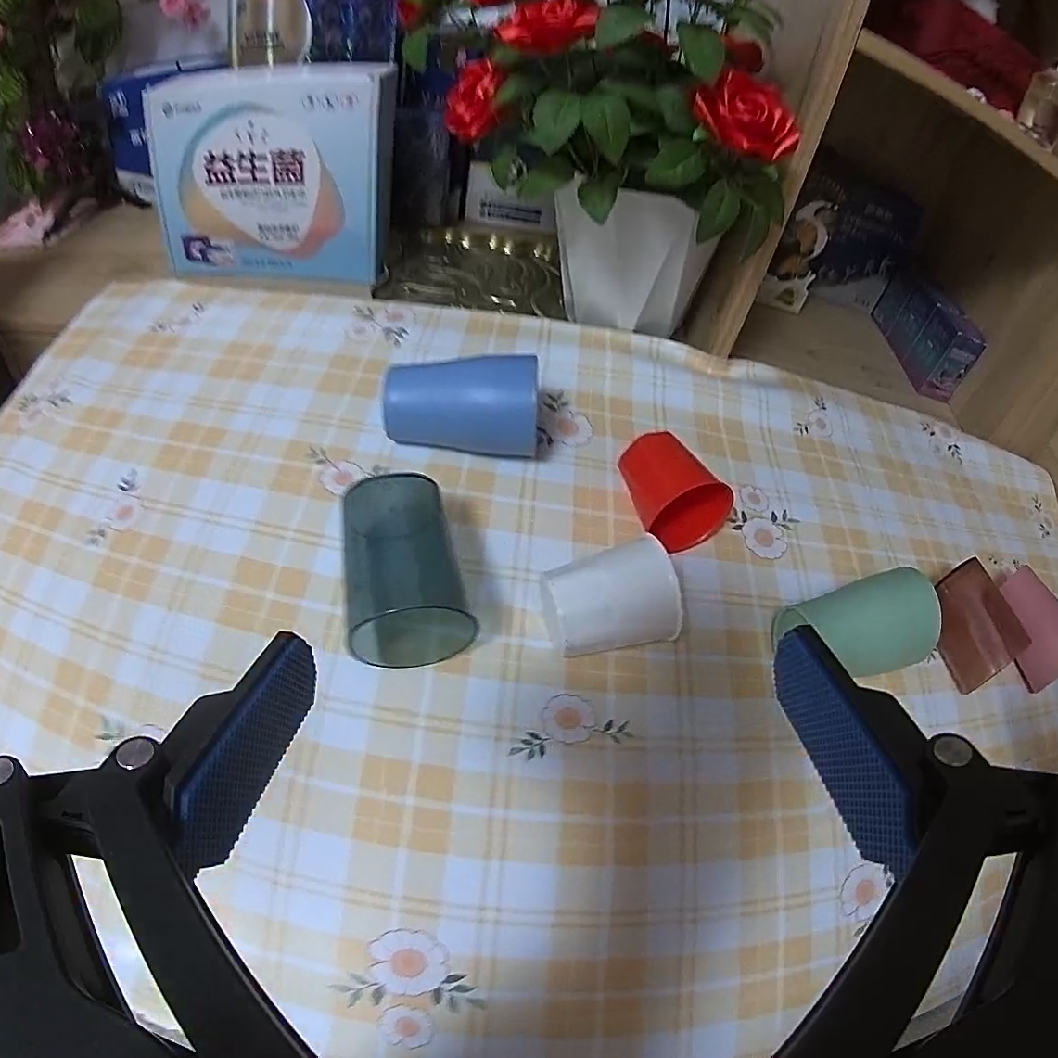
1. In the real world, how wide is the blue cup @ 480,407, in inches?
2.5
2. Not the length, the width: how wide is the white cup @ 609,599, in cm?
7.5
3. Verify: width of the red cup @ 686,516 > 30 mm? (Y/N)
Y.
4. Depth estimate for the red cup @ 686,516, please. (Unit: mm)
400
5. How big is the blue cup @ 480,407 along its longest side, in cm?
10.5
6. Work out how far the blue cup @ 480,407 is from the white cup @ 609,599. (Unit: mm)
155
